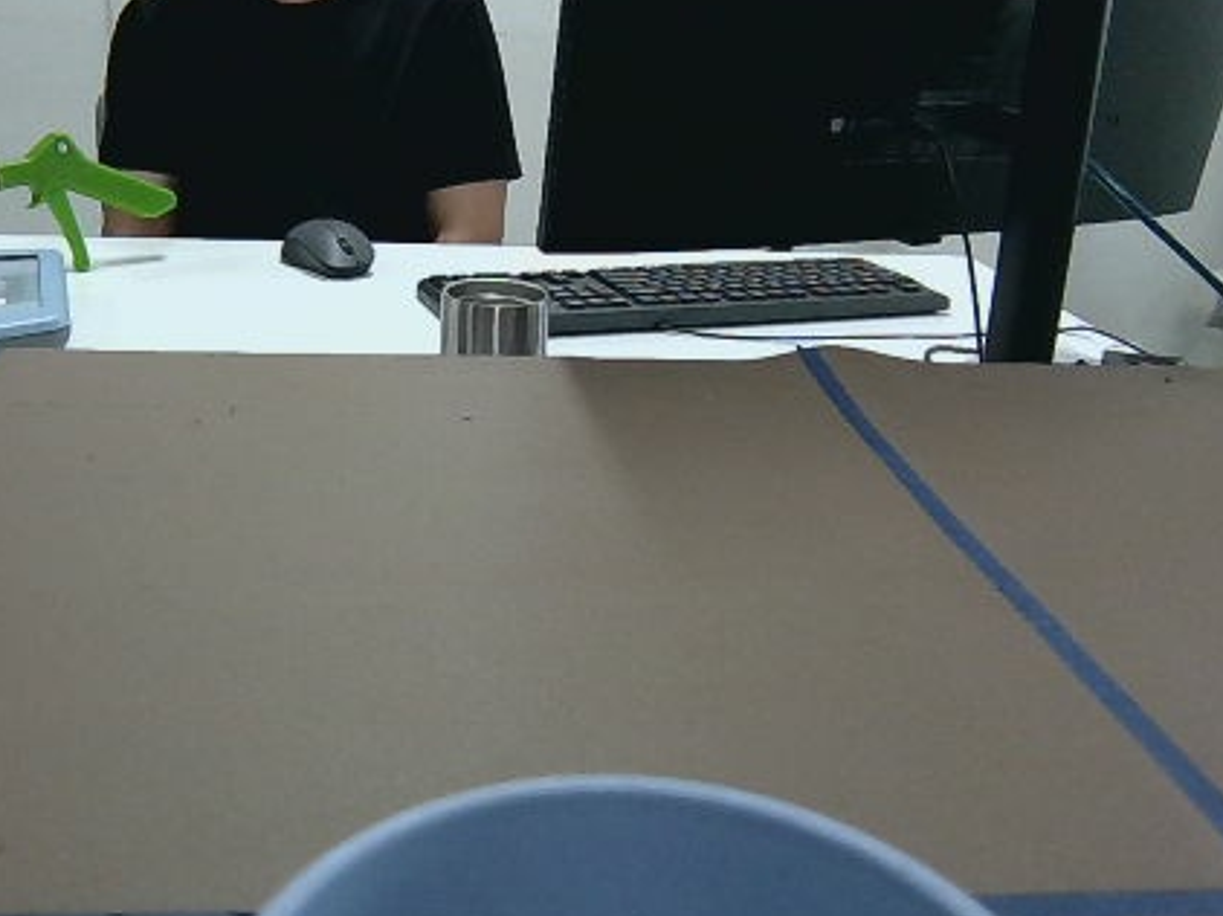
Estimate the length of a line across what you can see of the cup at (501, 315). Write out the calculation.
Actual size ~ 5.4 cm
Edges: (441, 315), (546, 315)
Size in pixels = 546 - 441 = 105 px
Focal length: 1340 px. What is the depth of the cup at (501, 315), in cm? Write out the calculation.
Distance = focal length * actual size / size in pixels = 1340 * 5.4 / 105 = 68.9 cm
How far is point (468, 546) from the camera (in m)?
0.461
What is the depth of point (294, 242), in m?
1.224
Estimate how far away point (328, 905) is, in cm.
18.5
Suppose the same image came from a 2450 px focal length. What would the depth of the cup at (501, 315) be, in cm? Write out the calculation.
Distance = focal length * actual size / size in pixels = 2450 * 5.4 / 105 = 126.0 cm
